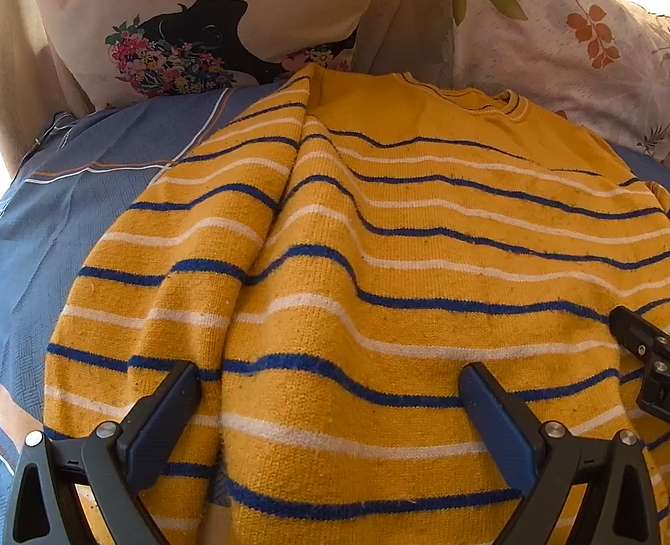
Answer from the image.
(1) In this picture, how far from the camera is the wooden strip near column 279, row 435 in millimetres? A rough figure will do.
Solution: The camera can't see the wooden strip from here.
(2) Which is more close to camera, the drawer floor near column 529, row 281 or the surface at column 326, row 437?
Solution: I can't spot any drawer floor.
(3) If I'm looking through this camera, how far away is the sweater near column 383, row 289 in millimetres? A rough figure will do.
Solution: 126 millimeters
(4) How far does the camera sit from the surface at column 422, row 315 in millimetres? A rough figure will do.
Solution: 118 millimeters
